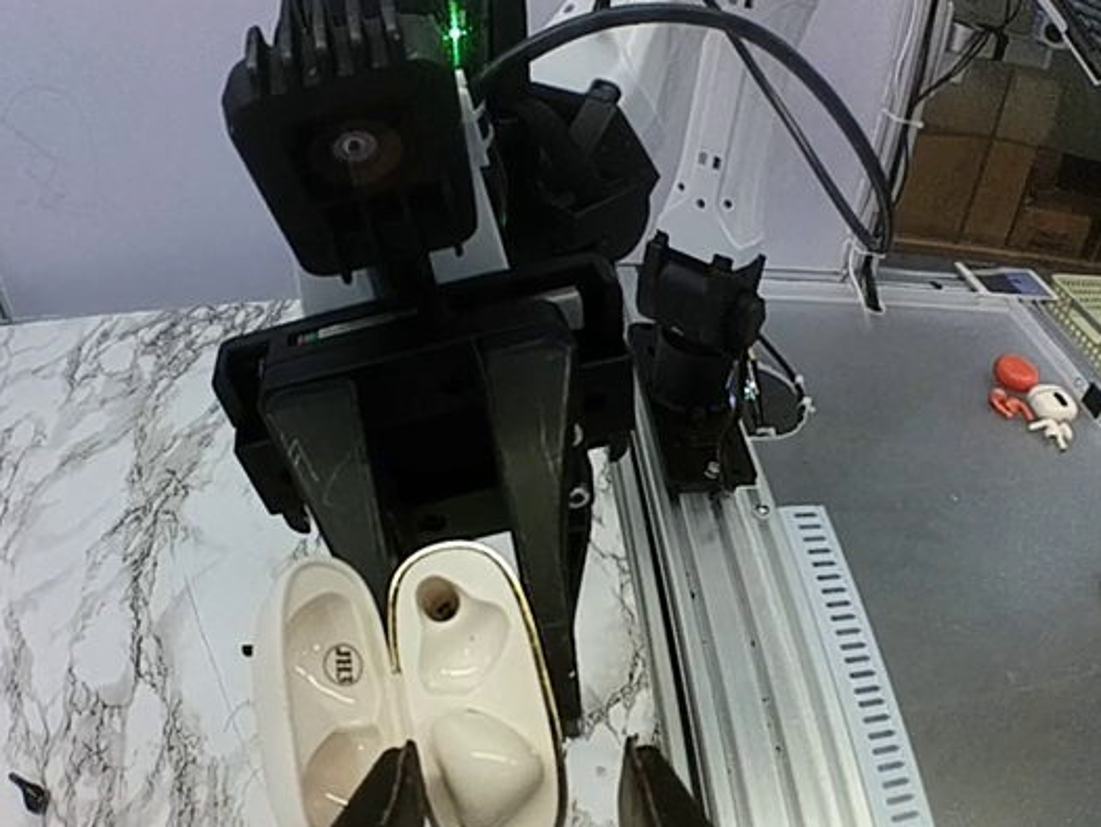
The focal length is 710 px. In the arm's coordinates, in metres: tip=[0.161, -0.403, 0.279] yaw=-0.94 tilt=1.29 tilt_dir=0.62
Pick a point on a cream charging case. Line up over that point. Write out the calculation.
Cream charging case: pixel (456, 685)
Going straight down, the gripper lands at: (520, 779)
Gap right in the image ~ -0.009 m
Gap up in the image ~ 0.014 m
Image right, in the arm's axes = (cos(yaw), sin(yaw)) = (cos(-0.94), sin(-0.94)) = (0.590, -0.808)
Image up, in the arm's axes = (-sin(yaw), cos(yaw)) = (0.808, 0.590)
Move = gap right * image right + gap up * image up = -0.009 * (0.590, -0.808) + 0.014 * (0.808, 0.590) = (0.006, 0.016) m
Target = tip + move = (0.161, -0.403) + (0.006, 0.016) = (0.167, -0.387) m
Distance to move = sqrt(0.006**2 + 0.016**2) = 0.017 m
Lined up before moving (within 0.02 m)? 0.017 < 0.02, so yes
